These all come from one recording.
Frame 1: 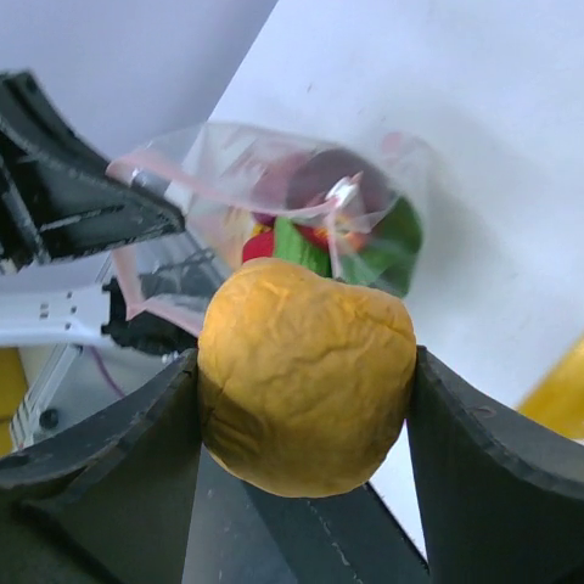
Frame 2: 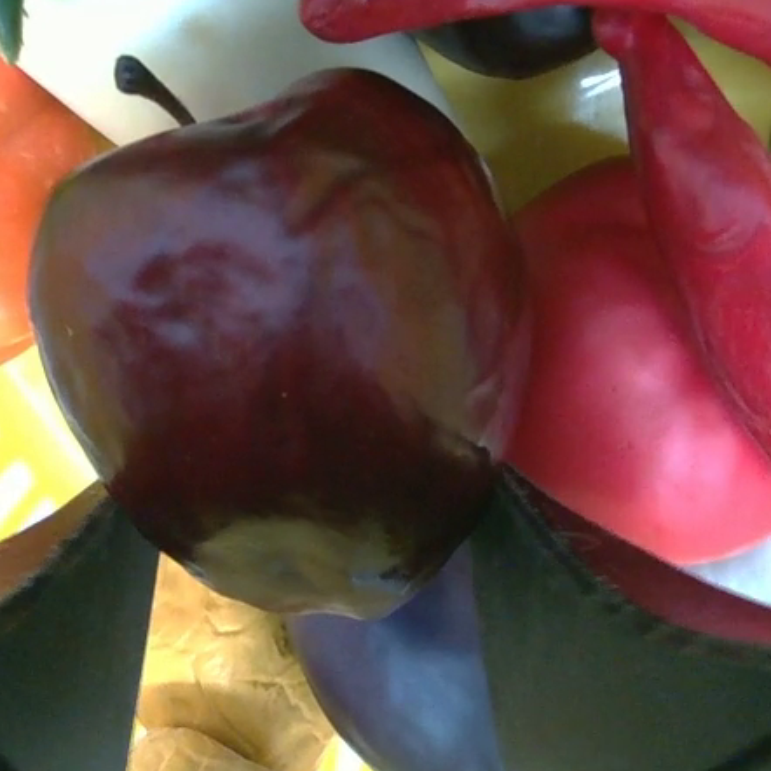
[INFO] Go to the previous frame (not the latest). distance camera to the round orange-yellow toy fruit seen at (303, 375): 11.6 centimetres
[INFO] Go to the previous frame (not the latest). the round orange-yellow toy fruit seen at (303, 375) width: 5.5 centimetres
